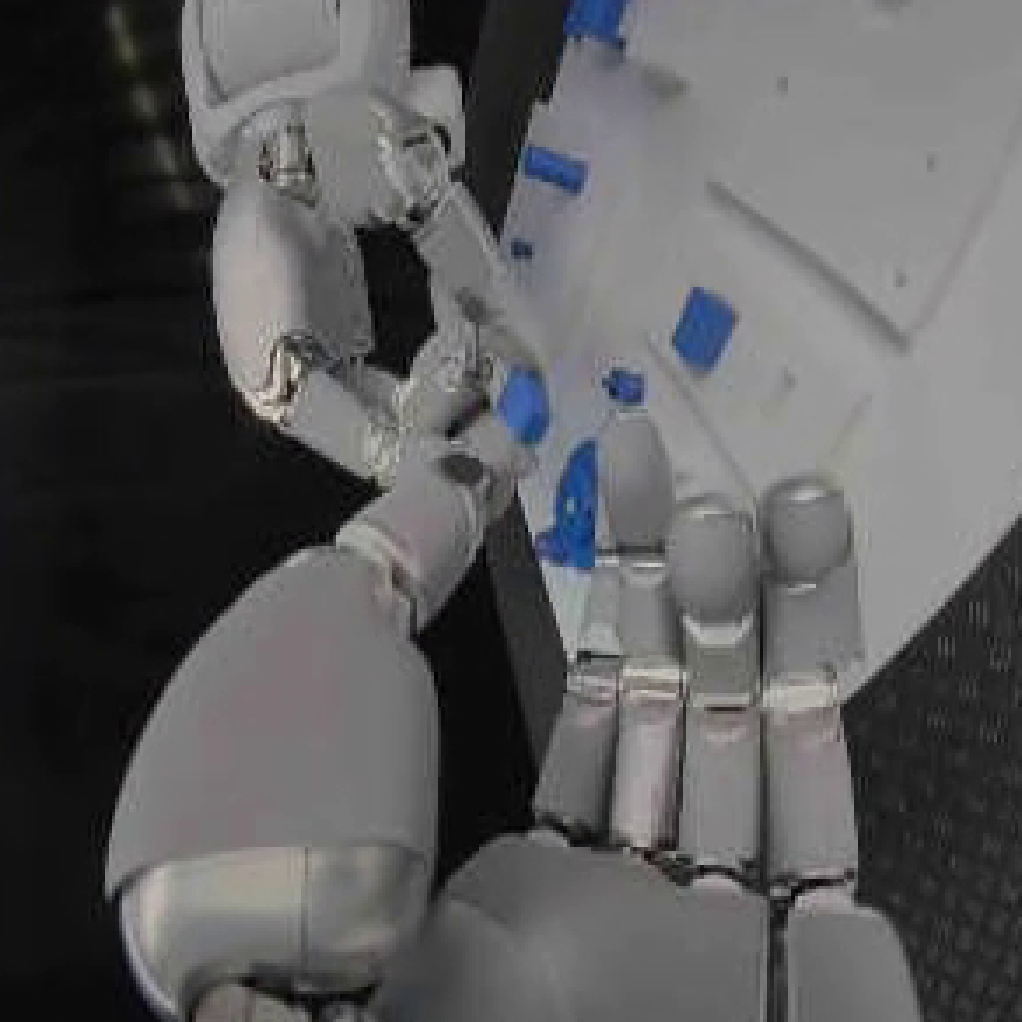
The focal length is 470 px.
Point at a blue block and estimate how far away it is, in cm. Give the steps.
Position in the image: (701, 330)
Edges: (688, 366), (717, 295)
Span in the image = √((717 - 688)² + (366 - 295)²) = 77 px
Physical span ≈ 2.5 cm
Depth = focal length · physical span / span in the image = 470 · 2.5 / 77 = 15.3 cm
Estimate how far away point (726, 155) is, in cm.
15.5
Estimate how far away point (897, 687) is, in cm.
11.6
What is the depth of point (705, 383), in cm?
17.7
